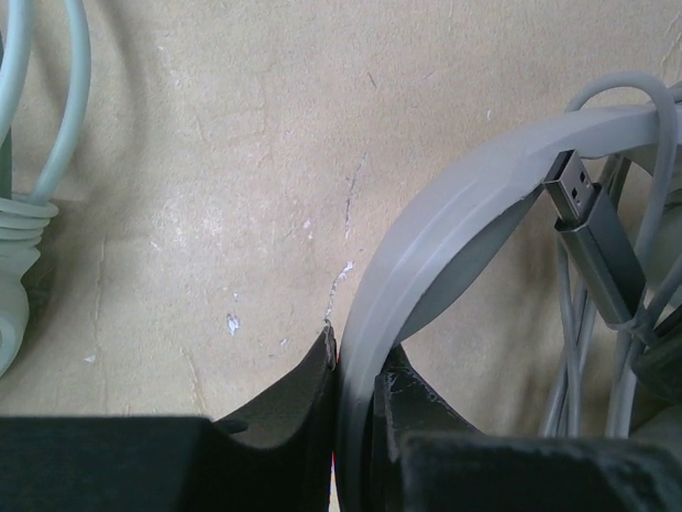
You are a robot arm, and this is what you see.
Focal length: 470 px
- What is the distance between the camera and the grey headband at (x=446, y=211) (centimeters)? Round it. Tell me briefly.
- In this image, the depth of the grey headband at (x=446, y=211) is roughly 10 centimeters.
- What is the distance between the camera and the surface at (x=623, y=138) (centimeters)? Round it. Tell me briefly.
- In this image, the depth of the surface at (x=623, y=138) is roughly 11 centimeters.
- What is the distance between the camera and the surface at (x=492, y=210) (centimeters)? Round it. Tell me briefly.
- In this image, the depth of the surface at (x=492, y=210) is roughly 10 centimeters.
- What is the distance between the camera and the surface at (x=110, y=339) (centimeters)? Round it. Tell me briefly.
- In this image, the depth of the surface at (x=110, y=339) is roughly 21 centimeters.
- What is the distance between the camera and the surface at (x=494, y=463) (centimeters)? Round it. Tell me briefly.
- In this image, the depth of the surface at (x=494, y=463) is roughly 3 centimeters.
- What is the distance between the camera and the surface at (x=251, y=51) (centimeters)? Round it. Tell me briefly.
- In this image, the depth of the surface at (x=251, y=51) is roughly 20 centimeters.
